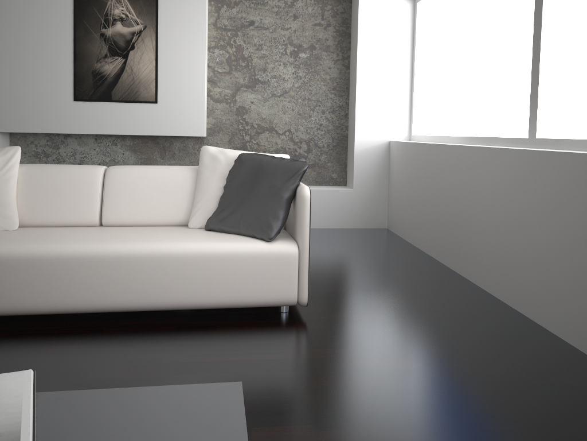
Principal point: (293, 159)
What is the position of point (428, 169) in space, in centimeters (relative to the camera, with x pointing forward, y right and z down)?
(399, 107, 7)

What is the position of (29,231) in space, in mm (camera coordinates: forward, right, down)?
(2672, -1397, 380)

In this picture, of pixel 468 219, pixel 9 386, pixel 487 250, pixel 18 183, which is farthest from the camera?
pixel 468 219

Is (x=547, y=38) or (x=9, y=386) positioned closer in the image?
(x=9, y=386)

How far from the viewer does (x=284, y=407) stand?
171 centimetres

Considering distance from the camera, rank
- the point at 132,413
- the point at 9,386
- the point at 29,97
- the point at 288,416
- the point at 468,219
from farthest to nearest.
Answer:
1. the point at 29,97
2. the point at 468,219
3. the point at 288,416
4. the point at 9,386
5. the point at 132,413

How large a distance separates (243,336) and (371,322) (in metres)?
0.65

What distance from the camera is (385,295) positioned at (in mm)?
2930

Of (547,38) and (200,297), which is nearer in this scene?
(200,297)

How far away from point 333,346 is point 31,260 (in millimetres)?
1418

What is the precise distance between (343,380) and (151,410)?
99 cm

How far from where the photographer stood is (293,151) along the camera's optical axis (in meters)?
5.16

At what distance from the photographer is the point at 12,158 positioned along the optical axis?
2.87 m

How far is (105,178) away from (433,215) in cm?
238

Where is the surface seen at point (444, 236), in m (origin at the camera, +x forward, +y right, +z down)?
(3.67, 1.10, 0.56)

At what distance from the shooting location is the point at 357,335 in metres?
2.34

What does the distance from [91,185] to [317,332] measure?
5.07 ft

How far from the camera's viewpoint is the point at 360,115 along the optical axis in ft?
16.2

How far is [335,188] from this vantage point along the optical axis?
4.98 m

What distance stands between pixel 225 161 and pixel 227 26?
243 cm

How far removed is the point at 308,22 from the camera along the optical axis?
510 centimetres

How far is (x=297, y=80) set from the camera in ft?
16.8

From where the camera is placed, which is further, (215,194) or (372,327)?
(215,194)
